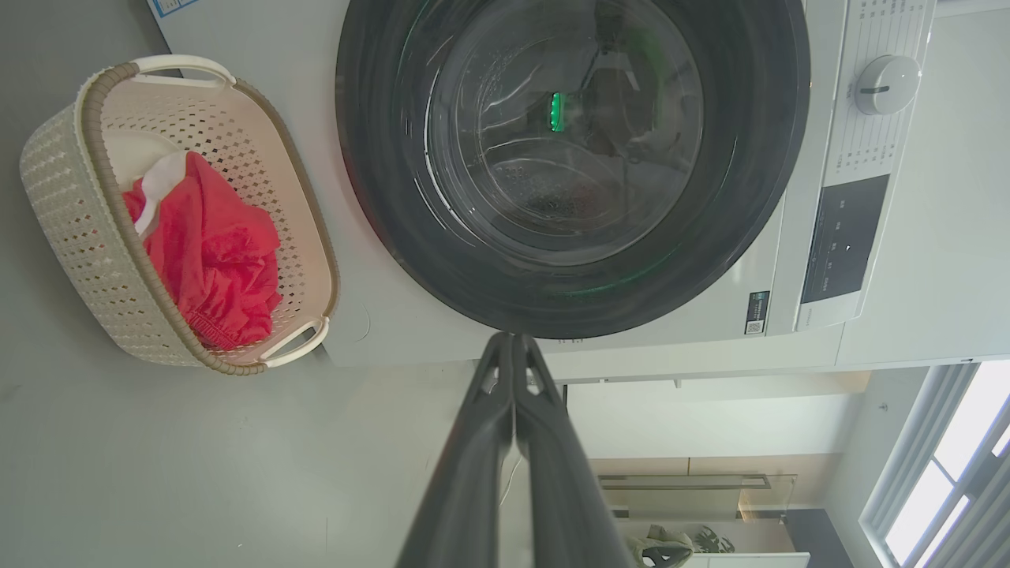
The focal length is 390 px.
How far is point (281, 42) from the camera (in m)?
0.377
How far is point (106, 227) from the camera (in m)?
0.239
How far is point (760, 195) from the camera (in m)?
0.365
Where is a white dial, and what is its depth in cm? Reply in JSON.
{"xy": [886, 82], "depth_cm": 31.8}
